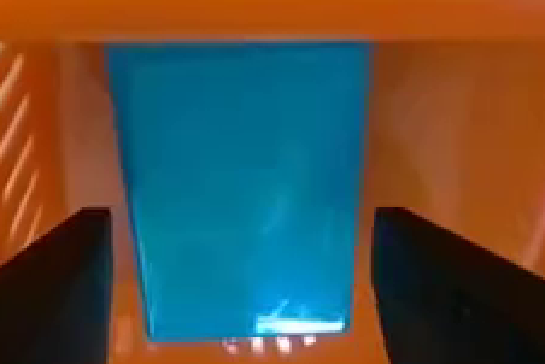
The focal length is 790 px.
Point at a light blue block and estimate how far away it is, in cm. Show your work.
Location: (235, 184)
Opposite edges: (125, 193), (359, 190)
Size in the image = sqrt((359 - 125)^2 + (193 - 190)^2) = 234 px
Physical size ≈ 2.8 cm
Distance = focal length * physical size / size in the image = 790 * 2.8 / 234 = 9.5 cm
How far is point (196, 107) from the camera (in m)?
0.089
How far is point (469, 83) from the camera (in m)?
0.121
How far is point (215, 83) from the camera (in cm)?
8.7
